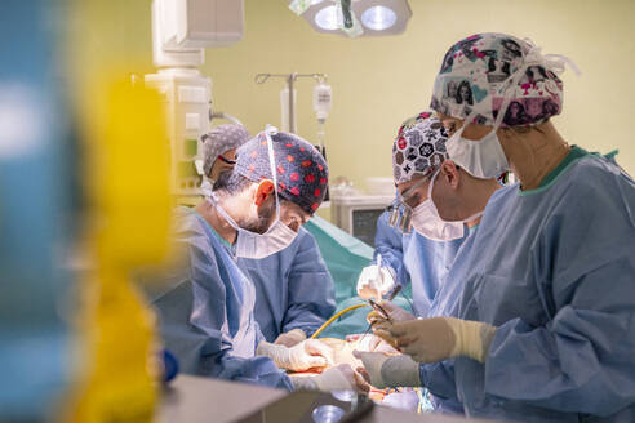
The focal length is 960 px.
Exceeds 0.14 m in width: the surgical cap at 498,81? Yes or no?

Yes.

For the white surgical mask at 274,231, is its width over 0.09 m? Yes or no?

Yes.

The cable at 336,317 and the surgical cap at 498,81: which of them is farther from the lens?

cable

